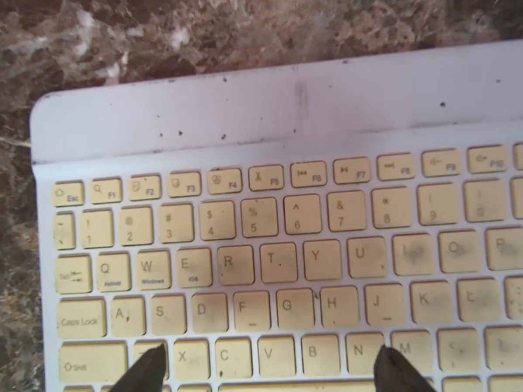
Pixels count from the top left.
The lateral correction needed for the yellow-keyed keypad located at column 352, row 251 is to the right.
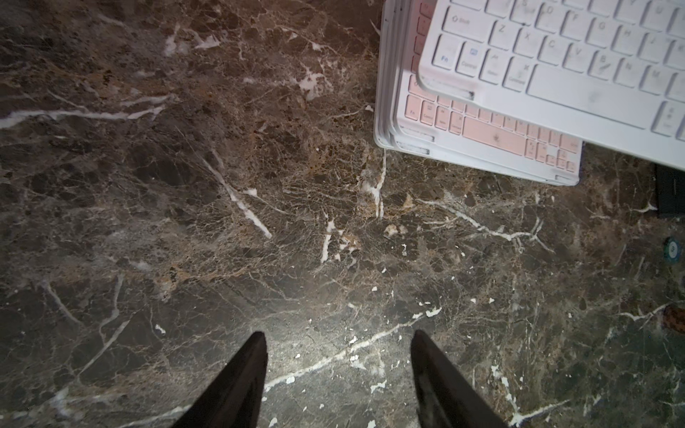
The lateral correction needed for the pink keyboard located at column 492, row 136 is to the right.
